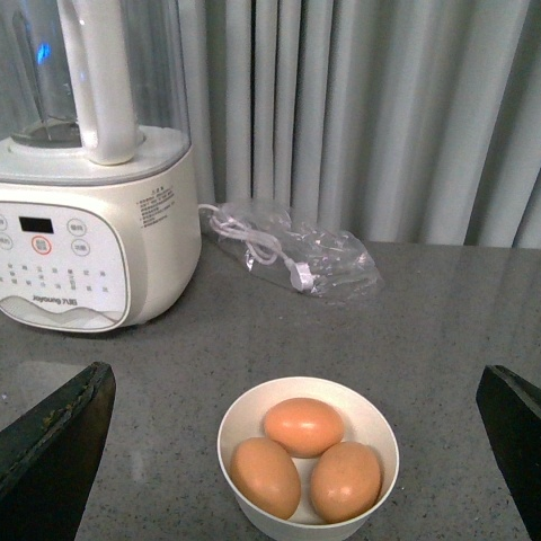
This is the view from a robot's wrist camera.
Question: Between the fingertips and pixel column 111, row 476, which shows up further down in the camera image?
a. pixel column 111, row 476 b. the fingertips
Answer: a

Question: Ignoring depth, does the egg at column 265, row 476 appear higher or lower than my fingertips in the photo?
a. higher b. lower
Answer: b

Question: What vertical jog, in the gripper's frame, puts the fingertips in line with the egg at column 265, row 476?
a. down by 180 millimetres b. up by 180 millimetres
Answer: a

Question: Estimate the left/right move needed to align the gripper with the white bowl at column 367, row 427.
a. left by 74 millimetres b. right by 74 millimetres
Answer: b

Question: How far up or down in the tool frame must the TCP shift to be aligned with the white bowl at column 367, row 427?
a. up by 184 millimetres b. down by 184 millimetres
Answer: b

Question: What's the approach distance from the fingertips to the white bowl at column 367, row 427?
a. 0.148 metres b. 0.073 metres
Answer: a

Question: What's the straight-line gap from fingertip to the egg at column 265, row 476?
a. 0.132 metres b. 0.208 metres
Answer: b

